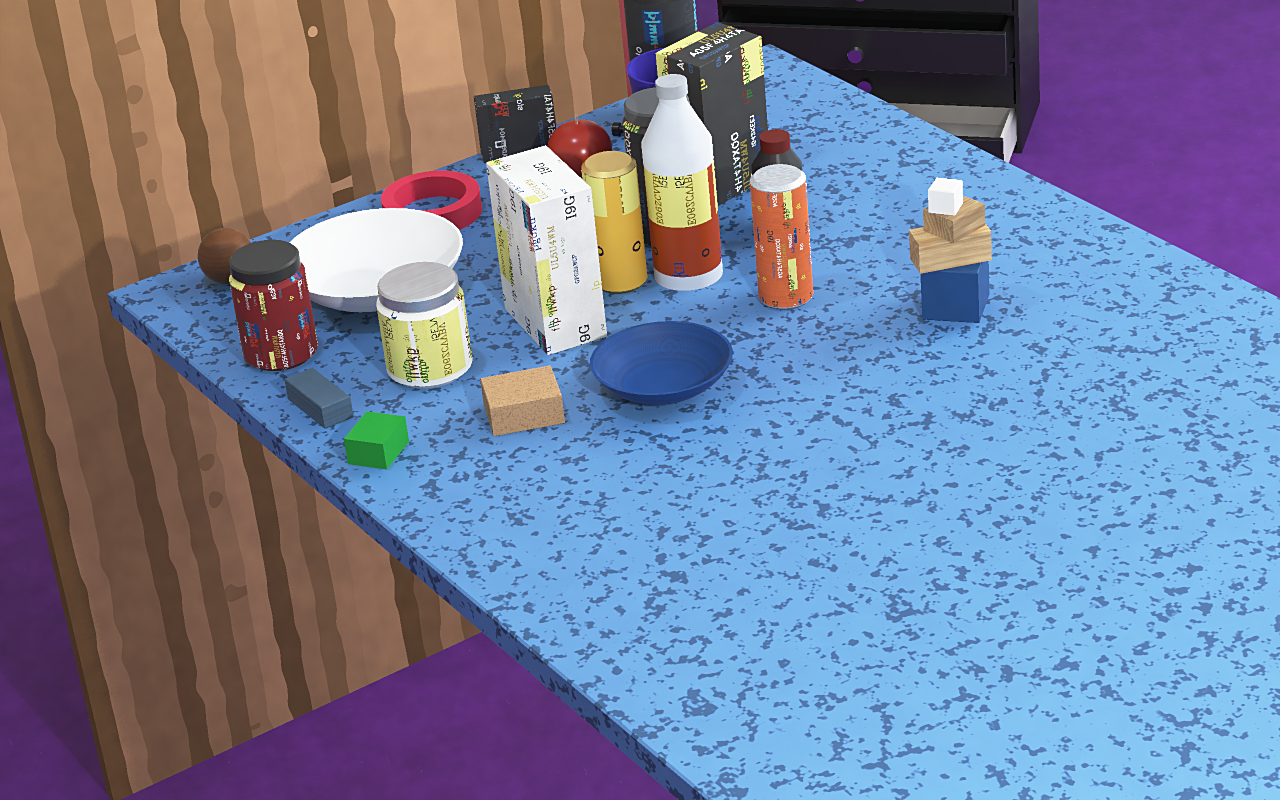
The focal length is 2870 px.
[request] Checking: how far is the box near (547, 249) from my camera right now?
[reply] 2.67 meters.
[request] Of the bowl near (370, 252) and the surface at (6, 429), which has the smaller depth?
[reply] The bowl near (370, 252) sits closer.
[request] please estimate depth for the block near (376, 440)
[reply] Somewhere near 2.57 meters.
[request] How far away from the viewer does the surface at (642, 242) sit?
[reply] The surface at (642, 242) sits about 2.80 meters away.
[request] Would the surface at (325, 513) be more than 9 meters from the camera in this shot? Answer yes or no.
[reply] no
